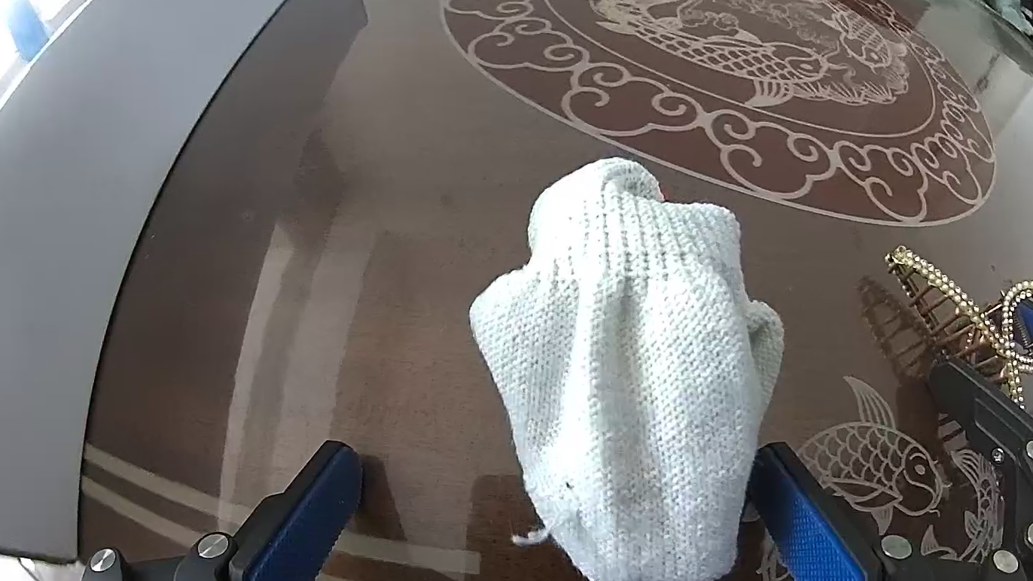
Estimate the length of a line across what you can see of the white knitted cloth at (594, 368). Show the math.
True size ~ 6.0 cm
Opposite edges: (474, 340), (767, 409)
Apparent size = sqrt((767 - 474)**2 + (409 - 340)**2) = 301 px
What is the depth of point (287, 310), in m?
0.133
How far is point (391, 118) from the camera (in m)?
0.169
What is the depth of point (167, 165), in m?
0.160
